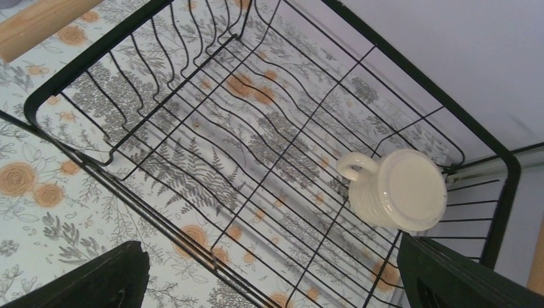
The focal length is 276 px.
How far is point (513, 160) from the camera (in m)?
0.333
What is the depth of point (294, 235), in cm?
39.2
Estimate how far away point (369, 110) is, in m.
0.487
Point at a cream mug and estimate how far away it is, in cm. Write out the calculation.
Location: (397, 188)
Edges: (390, 154), (394, 228)
Apparent span = sqrt((394 - 390)**2 + (228 - 154)**2) = 74 px
Actual span ~ 9.1 cm
Distance = focal length * actual span / apparent span = 276 * 9.1 / 74 = 33.9 cm
